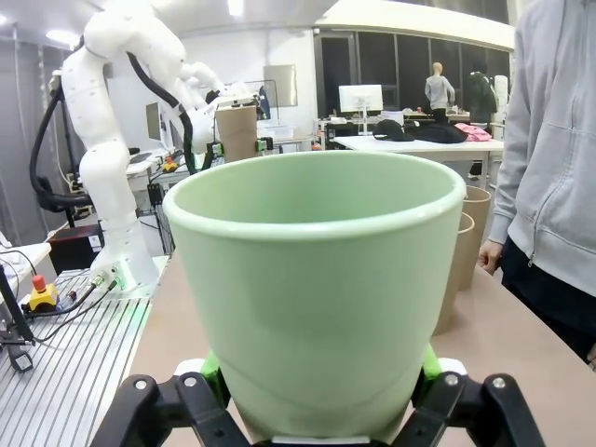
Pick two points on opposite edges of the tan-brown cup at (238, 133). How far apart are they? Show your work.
Physical size: about 8.1 cm
Edges: (219, 137), (256, 130)
Size in the image = sqrt((256 - 219)^2 + (137 - 130)^2) = 38 px
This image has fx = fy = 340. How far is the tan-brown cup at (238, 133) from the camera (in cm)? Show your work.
Distance from the camera = focal length * physical size / size in the image = 340 * 8.1 / 38 = 72.5 cm
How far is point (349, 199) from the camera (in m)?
0.123
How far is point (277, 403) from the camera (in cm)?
7.8
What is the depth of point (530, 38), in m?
0.511
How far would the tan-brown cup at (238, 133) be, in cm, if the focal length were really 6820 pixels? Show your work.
Distance from the camera = focal length * physical size / size in the image = 6820 * 8.1 / 38 = 1453.7 cm
